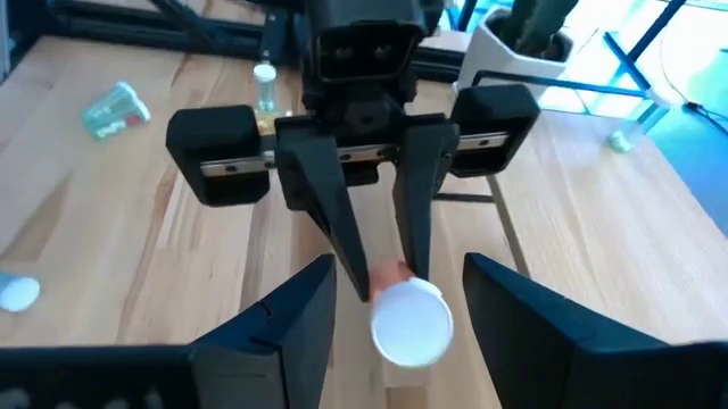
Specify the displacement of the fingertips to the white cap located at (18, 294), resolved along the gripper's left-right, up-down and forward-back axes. Go 30.3 cm left, 12.0 cm down and 16.0 cm forward.
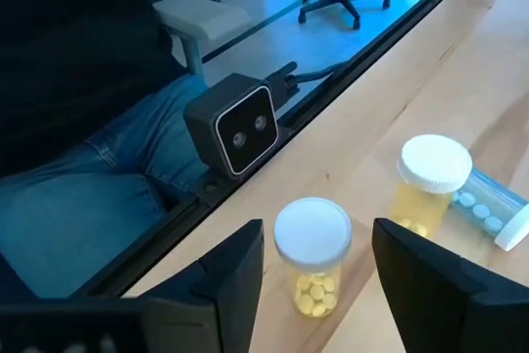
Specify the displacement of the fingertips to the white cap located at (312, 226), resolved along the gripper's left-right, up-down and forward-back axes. Go 0.4 cm left, 0.2 cm up and 0.0 cm forward.
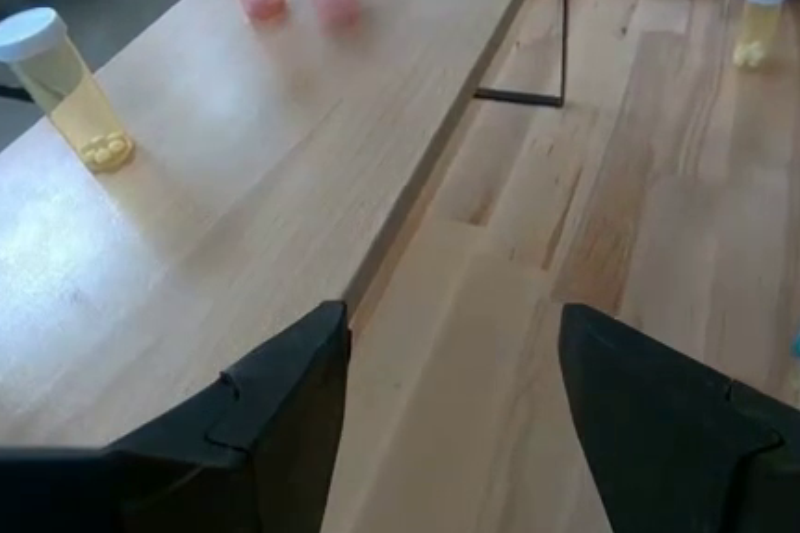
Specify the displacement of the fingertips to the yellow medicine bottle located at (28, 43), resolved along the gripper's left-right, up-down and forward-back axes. Go 14.5 cm left, 4.5 cm up and 12.2 cm forward.
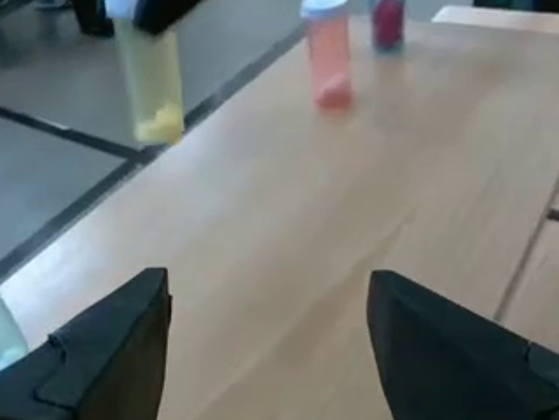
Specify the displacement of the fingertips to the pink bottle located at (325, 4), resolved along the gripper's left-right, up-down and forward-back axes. Go 4.3 cm right, 5.0 cm up and 22.9 cm forward.
